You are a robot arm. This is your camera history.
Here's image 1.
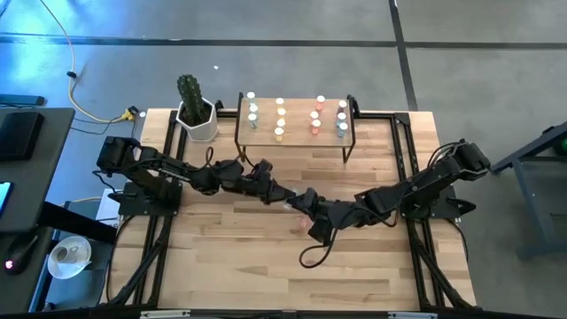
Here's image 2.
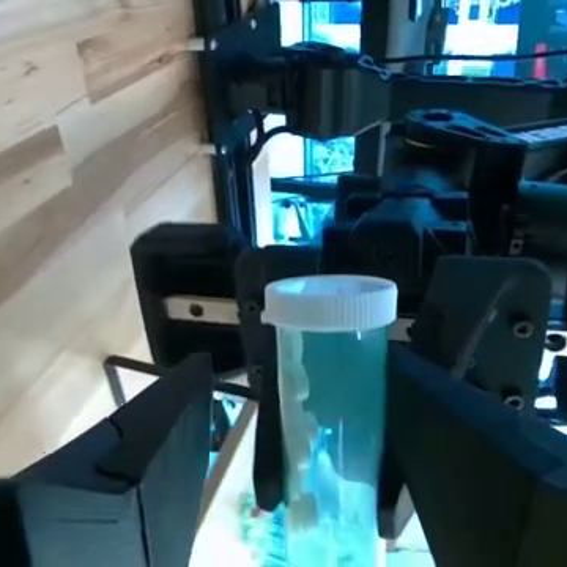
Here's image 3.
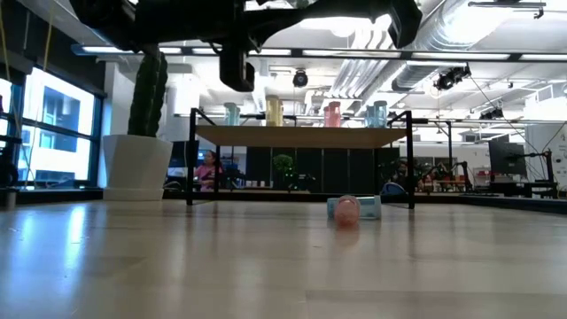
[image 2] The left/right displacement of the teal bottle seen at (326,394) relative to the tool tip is 0.3 centimetres right.
